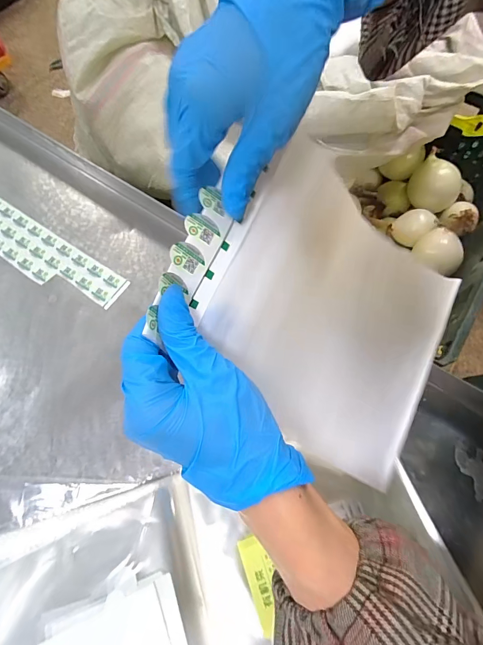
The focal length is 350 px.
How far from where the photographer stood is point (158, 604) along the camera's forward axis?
266 mm

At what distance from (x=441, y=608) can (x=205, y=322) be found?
184 millimetres

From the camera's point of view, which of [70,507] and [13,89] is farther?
[13,89]

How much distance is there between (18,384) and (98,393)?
0.090m

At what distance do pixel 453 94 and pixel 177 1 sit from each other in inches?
19.87

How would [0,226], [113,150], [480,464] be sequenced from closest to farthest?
[480,464], [0,226], [113,150]

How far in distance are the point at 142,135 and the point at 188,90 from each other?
51.7cm

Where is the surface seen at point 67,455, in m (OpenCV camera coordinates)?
(-0.172, 0.129, 0.335)

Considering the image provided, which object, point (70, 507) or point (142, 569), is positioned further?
point (70, 507)

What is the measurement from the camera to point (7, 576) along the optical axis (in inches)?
11.34

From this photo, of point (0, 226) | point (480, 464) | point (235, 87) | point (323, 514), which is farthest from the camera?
point (0, 226)

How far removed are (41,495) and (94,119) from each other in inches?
24.82

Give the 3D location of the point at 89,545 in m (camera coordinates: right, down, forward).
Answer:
(-0.131, 0.189, 0.295)

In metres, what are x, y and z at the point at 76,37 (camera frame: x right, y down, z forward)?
(-0.294, -0.506, 0.584)

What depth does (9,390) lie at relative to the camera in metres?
0.361

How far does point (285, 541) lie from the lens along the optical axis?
179mm

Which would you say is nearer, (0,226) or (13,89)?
(0,226)

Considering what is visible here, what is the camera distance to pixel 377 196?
0.875 metres

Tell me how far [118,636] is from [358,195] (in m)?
0.913

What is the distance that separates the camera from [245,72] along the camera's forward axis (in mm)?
167

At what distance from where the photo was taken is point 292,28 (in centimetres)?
16.4

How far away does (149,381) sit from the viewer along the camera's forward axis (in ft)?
0.562

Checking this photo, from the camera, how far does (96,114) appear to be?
619 millimetres
